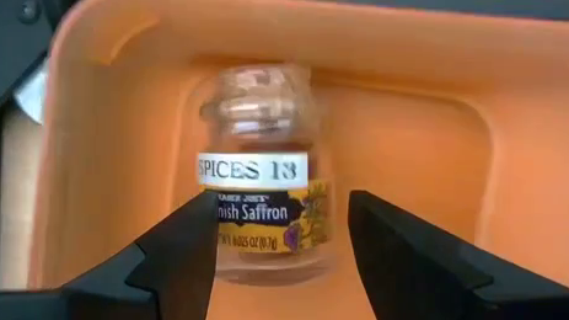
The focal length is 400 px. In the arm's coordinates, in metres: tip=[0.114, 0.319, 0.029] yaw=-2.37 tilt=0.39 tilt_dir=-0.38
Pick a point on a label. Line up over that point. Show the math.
Label: at (229, 232)
Spot straight below the gripper: (278, 213)
Offset right in the picture: about -0.013 m
Offset up in the picture: about -0.004 m
Picture right, in the arm's axes = (cos(yaw), sin(yaw)) = (cos(-2.37), sin(-2.37)) = (-0.717, -0.697)
Picture up, in the arm's axes = (-sin(yaw), cos(yaw)) = (0.697, -0.717)
Move = offset right * picture right + offset up * picture up = -0.013 * (-0.717, -0.697) + (-0.004) * (0.697, -0.717) = (0.007, 0.012) m
Goal = tip + move = (0.114, 0.319) + (0.007, 0.012) = (0.121, 0.331) m
Length of the move = sqrt(0.007^2 + 0.012^2) = 0.014 m
Already lined up (within 0.02 m)? 0.014 < 0.02, so yes
